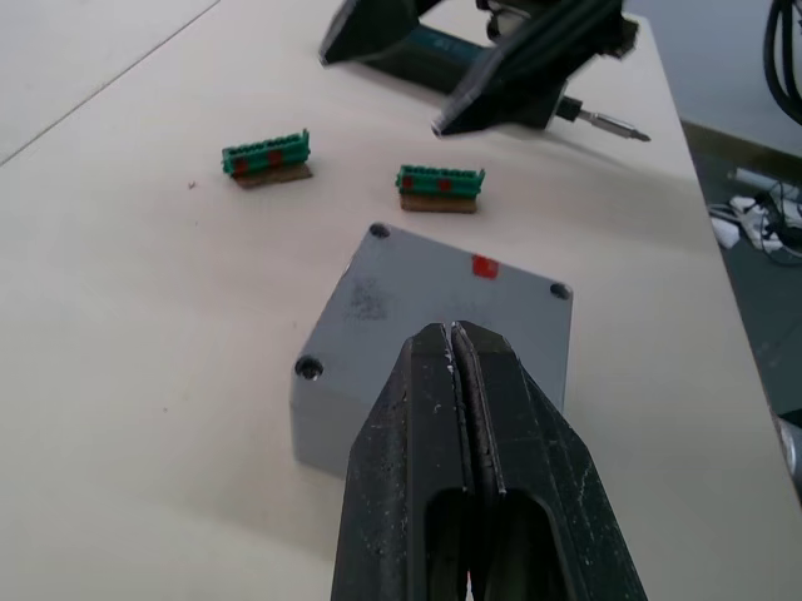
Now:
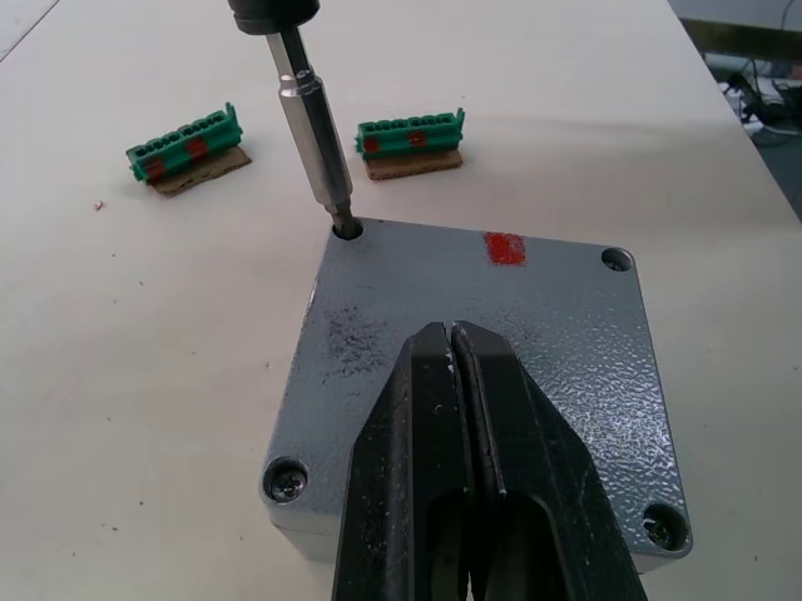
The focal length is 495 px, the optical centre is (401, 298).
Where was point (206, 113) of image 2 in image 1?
[286, 133]
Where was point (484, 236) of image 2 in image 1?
[472, 256]
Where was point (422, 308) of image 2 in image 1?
[416, 291]
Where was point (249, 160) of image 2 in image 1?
[311, 175]
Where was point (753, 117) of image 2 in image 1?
[774, 235]
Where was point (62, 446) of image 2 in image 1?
[141, 343]
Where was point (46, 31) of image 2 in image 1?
[176, 48]
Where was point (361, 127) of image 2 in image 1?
[403, 167]
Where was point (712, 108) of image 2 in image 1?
[689, 210]
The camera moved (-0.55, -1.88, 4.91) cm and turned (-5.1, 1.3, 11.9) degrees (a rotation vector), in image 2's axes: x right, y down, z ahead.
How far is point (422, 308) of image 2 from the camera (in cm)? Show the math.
Match in image 1: (416, 291)
Lens distortion: small
Without the rotation = (416, 291) rotated by (5.1, -1.3, -11.9) degrees = (399, 245)
Shift in y = 245 - 308 = -63 px
Pixels from centre = 245 - 298 = -53 px
Depth = (focal length * move down - pixels from centre * move ahead) / shift = (495 * (-1.88) - (-53) * 4.91) / (-63) = (-930.6 - (-260.23)) / (-63) = -670.37 / (-63) = 10.6 cm
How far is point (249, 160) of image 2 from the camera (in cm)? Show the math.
Match in image 1: (311, 175)
Lens distortion: small
Without the rotation = (311, 175) rotated by (5.1, -1.3, -11.9) degrees = (268, 150)
Shift in x = 268 - 249 = 19 px
Pixels from centre = 268 - 401 = -133 px
Depth = (focal length * move right - pixels from centre * move ahead) / shift = (495 * (-0.55) - (-133) * 4.91) / 19 = (-272.25 - (-653.03)) / 19 = 380.78 / 19 = 20.0 cm
